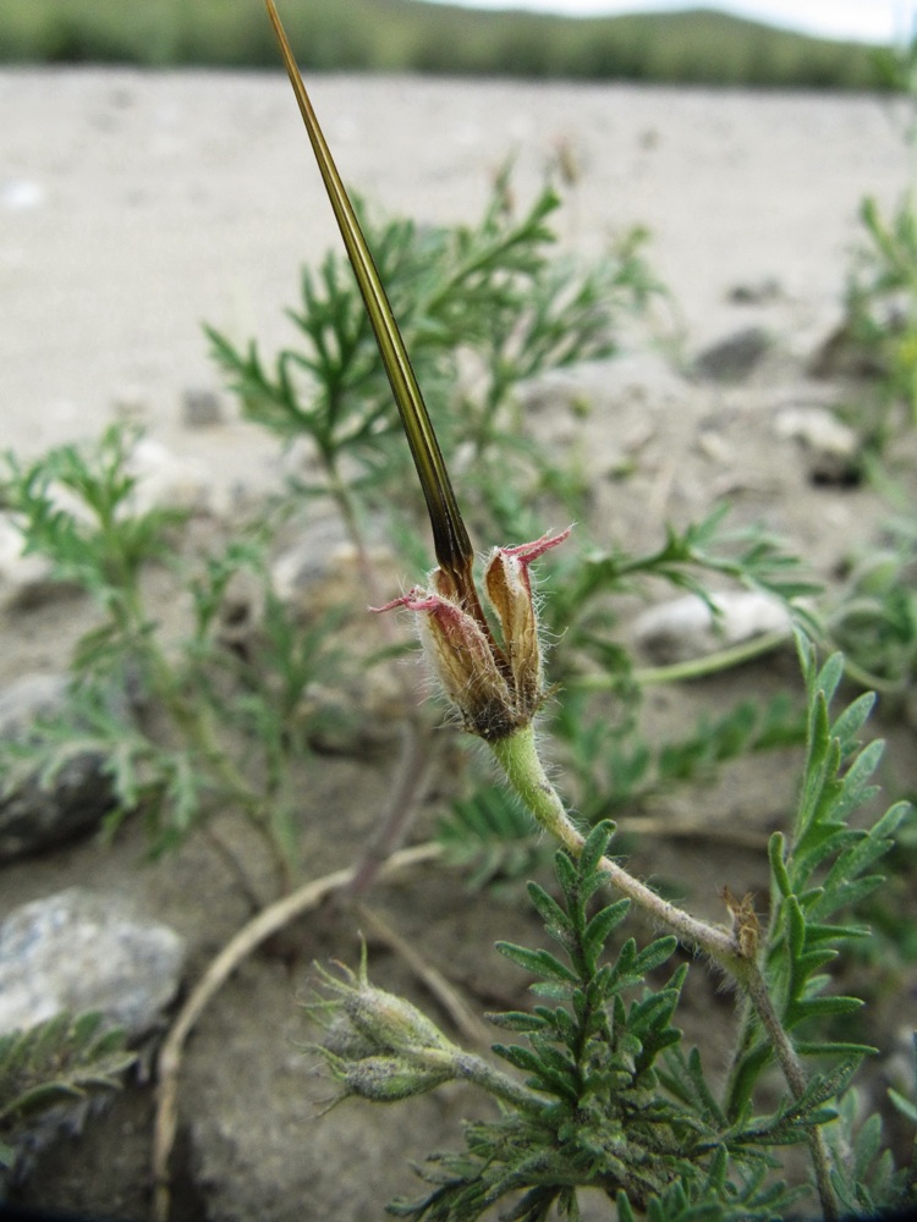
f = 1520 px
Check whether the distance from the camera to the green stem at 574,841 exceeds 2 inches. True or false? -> True.
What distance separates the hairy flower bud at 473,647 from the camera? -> 3.6 inches.
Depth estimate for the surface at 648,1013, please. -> 3.9 inches.
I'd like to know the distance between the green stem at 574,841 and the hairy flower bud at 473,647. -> 0.6 inches.
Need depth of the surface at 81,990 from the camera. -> 5.4 inches.
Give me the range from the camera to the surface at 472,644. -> 3.6 inches.
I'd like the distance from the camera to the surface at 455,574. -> 3.6 inches.
